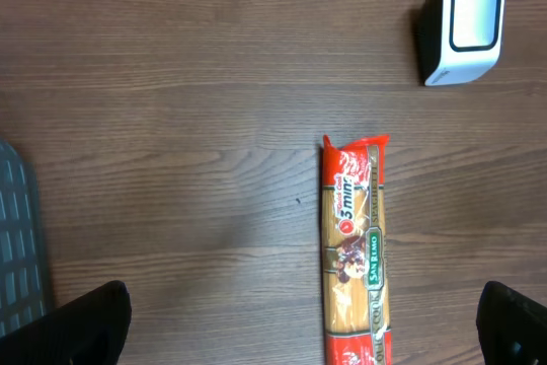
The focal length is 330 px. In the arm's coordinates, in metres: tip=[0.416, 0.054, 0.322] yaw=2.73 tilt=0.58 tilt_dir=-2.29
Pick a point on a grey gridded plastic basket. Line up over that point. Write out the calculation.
Grey gridded plastic basket: at (10, 283)
Where the gripper would land: (245, 234)
Offset right in the picture ≈ -0.206 m
Offset up in the picture ≈ -0.036 m
Picture right, in the arm's axes = (cos(yaw), sin(yaw)) = (cos(2.73), sin(2.73)) = (-0.916, 0.400)
Picture up, in the arm's axes = (-sin(yaw), cos(yaw)) = (-0.400, -0.916)
Move = offset right * picture right + offset up * picture up = -0.206 * (-0.916, 0.400) + (-0.036) * (-0.400, -0.916) = (0.203, -0.049) m
New position = tip + move = (0.416, 0.054) + (0.203, -0.049) = (0.619, 0.005) m
Distance to move = sqrt(0.203^2 + (-0.049)^2) = 0.209 m
Lined up before moving (within 0.02 m)? 0.209 >= 0.02, so no
